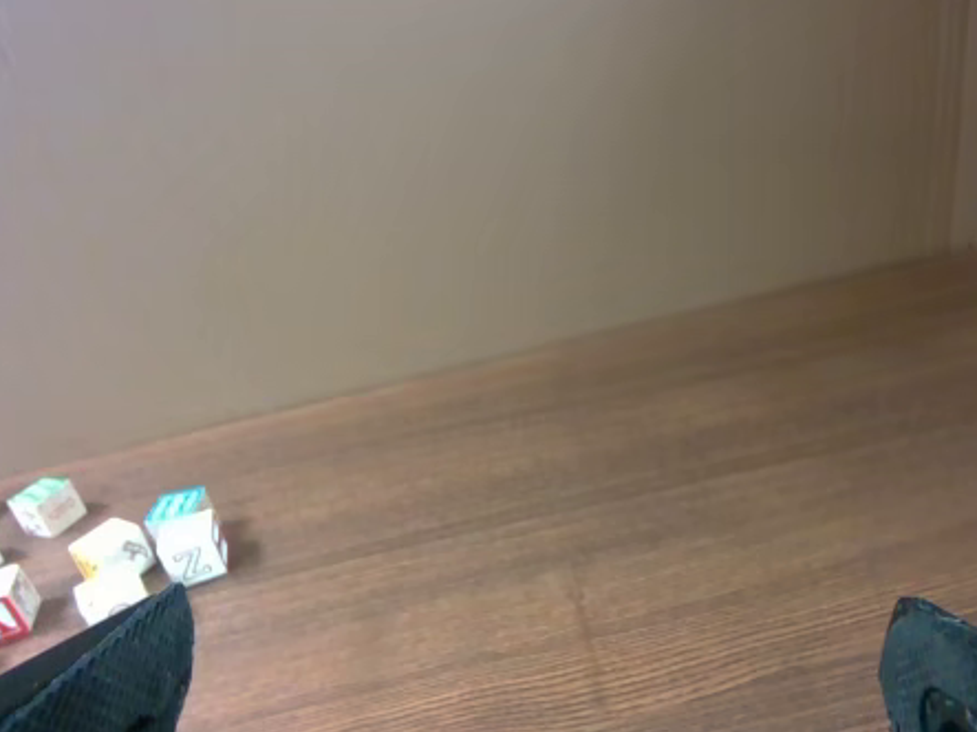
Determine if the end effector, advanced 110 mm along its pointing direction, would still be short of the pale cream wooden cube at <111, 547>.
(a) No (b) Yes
(b) Yes

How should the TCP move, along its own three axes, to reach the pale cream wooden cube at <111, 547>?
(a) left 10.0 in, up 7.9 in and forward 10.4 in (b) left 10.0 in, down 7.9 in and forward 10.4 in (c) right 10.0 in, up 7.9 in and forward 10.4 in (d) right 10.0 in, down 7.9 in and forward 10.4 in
(b) left 10.0 in, down 7.9 in and forward 10.4 in

